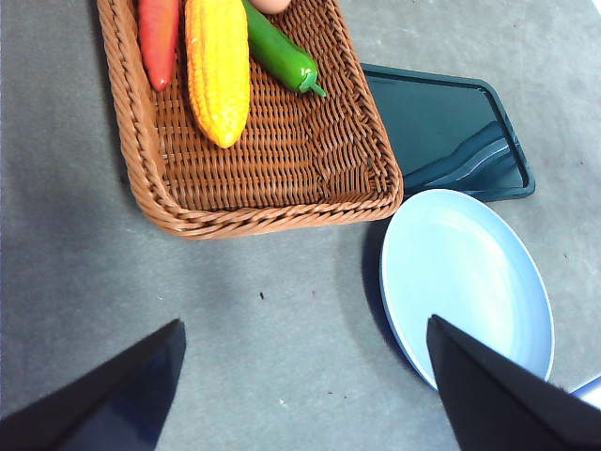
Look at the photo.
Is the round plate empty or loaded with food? Empty
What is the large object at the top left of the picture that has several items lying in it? It is a brown woven basket.
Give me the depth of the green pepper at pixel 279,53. 35.7 cm.
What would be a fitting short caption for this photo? Basket of colourful vegetables beside a plate and tray
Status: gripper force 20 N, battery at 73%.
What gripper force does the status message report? The reported gripper force is 20 N.
